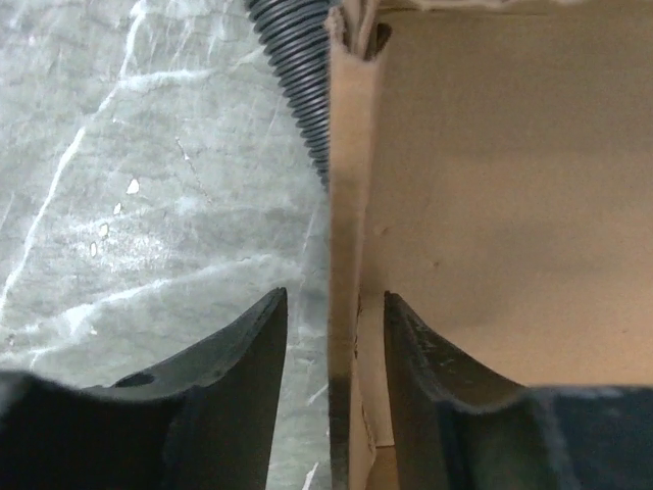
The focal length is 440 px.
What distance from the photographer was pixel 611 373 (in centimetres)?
18.5

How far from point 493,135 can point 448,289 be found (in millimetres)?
59

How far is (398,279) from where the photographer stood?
160mm

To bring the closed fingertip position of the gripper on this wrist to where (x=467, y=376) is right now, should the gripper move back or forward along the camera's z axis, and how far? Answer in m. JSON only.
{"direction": "back", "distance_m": 0.072}

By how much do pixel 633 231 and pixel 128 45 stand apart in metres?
0.186

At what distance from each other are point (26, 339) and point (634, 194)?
23.6cm

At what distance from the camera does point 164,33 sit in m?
0.146

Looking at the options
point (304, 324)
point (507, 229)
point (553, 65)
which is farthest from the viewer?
point (304, 324)

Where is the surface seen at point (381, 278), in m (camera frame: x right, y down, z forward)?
(0.020, 0.012, 0.160)

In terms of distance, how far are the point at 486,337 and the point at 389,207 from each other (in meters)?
0.072

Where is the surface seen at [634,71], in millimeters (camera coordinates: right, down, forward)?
(92, -52, 125)

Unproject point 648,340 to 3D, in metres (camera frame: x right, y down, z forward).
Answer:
(0.138, 0.041, 0.178)

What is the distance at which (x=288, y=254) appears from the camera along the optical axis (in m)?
0.171

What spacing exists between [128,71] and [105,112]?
1.6 cm

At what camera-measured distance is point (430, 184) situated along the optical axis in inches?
5.58

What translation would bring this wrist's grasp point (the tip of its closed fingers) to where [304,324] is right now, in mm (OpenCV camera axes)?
(-12, 14, 32)

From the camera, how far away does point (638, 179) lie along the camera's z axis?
14.2cm

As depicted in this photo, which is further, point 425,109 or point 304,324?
point 304,324

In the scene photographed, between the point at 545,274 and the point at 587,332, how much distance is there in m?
0.039

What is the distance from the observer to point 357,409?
17.9 centimetres

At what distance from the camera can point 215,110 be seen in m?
0.154

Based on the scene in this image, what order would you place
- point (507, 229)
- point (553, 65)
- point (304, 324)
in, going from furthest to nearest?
1. point (304, 324)
2. point (507, 229)
3. point (553, 65)

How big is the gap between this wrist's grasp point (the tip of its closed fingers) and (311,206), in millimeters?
37

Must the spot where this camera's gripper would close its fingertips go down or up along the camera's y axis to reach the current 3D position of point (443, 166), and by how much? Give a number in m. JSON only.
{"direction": "up", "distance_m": 0.043}

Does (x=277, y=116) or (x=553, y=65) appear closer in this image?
(x=553, y=65)

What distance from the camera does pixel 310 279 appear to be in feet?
0.572
